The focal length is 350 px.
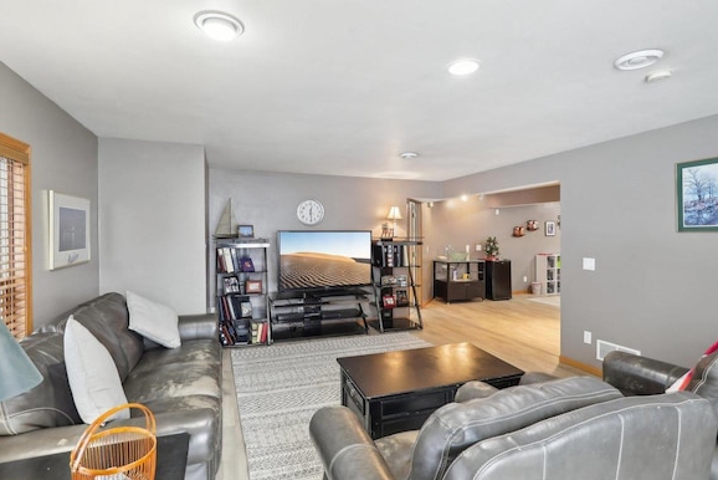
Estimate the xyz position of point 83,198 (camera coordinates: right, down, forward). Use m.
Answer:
(-2.29, -0.35, 2.82)

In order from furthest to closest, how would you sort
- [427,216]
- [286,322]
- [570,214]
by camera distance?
[427,216], [286,322], [570,214]

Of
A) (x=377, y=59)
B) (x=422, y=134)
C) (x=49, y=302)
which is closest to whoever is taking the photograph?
(x=377, y=59)

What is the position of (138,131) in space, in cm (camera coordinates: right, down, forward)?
(-196, -97, 303)

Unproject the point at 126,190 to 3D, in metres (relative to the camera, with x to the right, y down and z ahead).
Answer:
(-2.24, -0.47, 3.27)

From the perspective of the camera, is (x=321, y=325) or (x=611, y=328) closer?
(x=611, y=328)

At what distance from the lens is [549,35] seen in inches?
63.7

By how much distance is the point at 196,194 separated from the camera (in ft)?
11.3

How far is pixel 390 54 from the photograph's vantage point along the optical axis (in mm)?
1763

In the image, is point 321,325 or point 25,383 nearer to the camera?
point 25,383

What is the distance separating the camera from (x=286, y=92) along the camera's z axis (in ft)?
7.34

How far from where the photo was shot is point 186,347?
281cm

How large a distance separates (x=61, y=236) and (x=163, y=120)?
3.72 feet

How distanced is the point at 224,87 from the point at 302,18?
0.93 m

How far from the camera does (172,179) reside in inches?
133

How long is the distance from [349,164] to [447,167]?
1377mm

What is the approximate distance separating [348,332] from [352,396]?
98.1 inches

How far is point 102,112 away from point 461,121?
2.78 m

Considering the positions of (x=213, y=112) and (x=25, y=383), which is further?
(x=213, y=112)

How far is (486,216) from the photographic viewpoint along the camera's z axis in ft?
25.7

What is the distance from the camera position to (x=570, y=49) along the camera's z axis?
1.75 metres

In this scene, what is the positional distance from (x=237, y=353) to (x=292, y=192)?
2470mm

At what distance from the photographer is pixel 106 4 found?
4.32 feet
